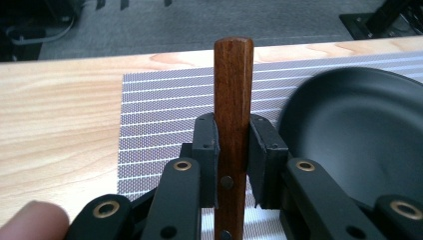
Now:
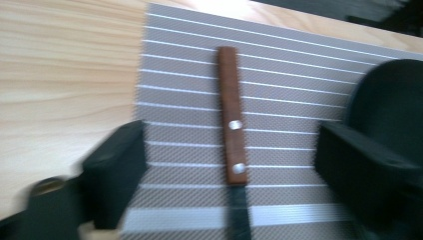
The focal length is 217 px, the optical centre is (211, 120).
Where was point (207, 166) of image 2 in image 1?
hidden
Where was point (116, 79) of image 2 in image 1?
[105, 136]
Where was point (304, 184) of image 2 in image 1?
hidden
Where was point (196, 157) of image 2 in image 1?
hidden
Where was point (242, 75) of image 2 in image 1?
[200, 112]
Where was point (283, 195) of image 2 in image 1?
hidden
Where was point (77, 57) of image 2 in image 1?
[78, 126]
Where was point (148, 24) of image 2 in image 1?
[125, 90]
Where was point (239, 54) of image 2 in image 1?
[197, 96]
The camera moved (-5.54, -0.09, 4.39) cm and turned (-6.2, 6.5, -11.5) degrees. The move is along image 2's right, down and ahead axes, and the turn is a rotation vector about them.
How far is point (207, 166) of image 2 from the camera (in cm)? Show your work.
Match in image 1: hidden, so can't triangulate
Depth by eye: about 13.7 cm
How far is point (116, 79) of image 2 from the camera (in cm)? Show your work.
Match in image 1: (105, 136)
Lens distortion: small
Corrected for the turn = (105, 136) rotated by (6.2, -6.5, 11.5) degrees = (74, 87)
Parallax in x = 74 - 116 = -42 px
Pixels from centre = 74 - 211 = -137 px
Depth = (focal length * move right - pixels from centre * move ahead) / parallax = (217 * (-5.54) - (-137) * 4.39) / (-42) = (-1202.18 - (-601.43)) / (-42) = -600.75 / (-42) = 14.3 cm
